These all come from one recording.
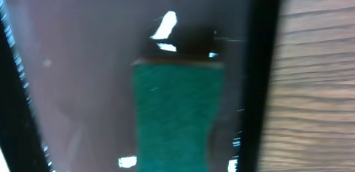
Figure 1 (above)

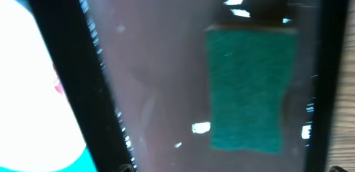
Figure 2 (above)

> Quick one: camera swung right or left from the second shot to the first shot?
right
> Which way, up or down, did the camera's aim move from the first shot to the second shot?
down
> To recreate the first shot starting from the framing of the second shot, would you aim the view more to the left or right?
right
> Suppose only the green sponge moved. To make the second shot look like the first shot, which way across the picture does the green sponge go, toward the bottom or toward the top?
toward the bottom
